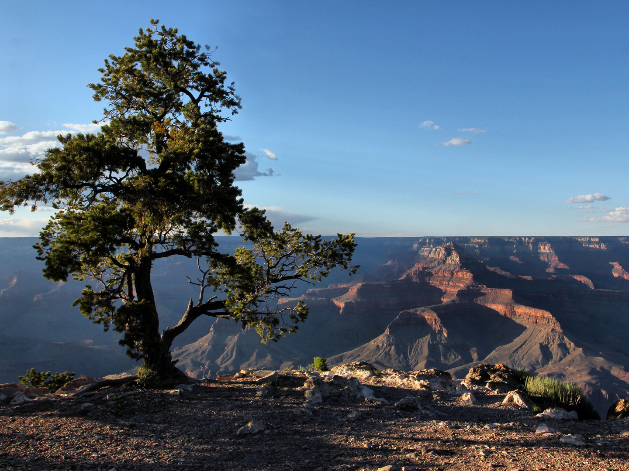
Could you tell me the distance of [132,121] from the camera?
11571 mm

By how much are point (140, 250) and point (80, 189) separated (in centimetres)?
235

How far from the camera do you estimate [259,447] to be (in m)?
6.95

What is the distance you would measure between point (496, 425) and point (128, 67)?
569 inches

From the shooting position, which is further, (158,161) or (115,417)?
(158,161)

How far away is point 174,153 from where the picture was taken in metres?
11.0

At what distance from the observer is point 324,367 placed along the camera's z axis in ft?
54.0

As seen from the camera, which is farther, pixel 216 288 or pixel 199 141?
pixel 216 288

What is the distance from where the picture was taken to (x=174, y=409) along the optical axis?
910 centimetres

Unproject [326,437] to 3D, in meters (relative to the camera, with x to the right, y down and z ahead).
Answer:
(0.25, 4.09, 7.47)

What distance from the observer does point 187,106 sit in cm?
1195

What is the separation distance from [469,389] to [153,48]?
14.7 m

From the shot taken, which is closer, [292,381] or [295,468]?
[295,468]

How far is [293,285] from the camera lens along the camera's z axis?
42.1 feet

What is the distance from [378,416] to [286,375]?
497 centimetres

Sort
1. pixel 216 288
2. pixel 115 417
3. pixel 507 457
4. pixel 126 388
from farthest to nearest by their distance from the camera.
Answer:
pixel 216 288, pixel 126 388, pixel 115 417, pixel 507 457

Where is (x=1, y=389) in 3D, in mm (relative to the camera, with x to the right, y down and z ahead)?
(-9161, 4520, 11233)

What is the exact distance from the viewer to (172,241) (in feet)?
38.9

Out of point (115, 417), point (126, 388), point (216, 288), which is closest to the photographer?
point (115, 417)

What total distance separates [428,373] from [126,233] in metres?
10.9

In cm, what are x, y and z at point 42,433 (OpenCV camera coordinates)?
(-525, 385, 738)

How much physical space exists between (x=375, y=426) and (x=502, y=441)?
2.53m

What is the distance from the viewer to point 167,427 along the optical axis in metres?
7.92
